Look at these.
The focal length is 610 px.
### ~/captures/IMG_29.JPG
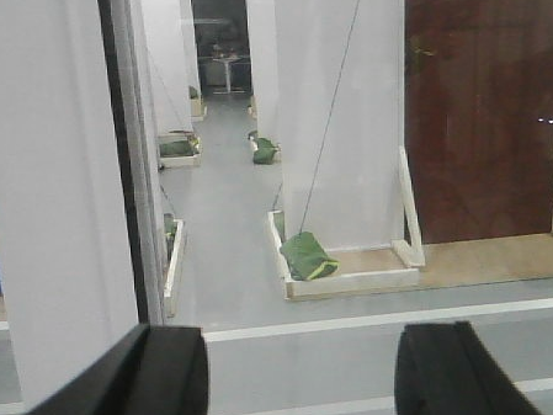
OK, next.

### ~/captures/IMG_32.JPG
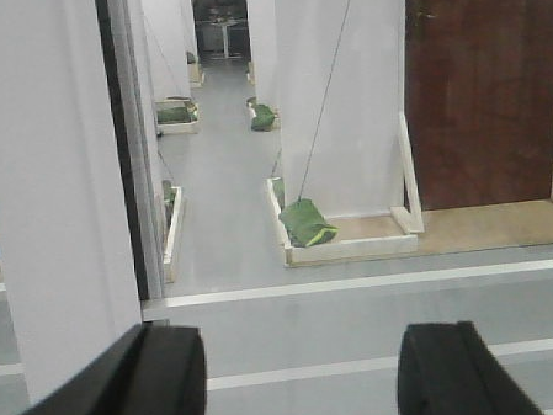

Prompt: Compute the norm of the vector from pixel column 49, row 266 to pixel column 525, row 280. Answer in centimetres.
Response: 31 cm

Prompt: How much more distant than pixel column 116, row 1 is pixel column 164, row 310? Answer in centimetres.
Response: 7 cm

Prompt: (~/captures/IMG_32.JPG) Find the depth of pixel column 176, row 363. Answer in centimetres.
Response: 10 cm

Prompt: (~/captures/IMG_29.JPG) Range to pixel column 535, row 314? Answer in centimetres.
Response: 41 cm

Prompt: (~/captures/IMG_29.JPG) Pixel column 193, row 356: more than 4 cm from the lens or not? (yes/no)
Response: Yes

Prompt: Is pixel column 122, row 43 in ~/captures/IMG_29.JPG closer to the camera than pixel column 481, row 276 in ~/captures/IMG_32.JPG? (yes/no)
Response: Yes

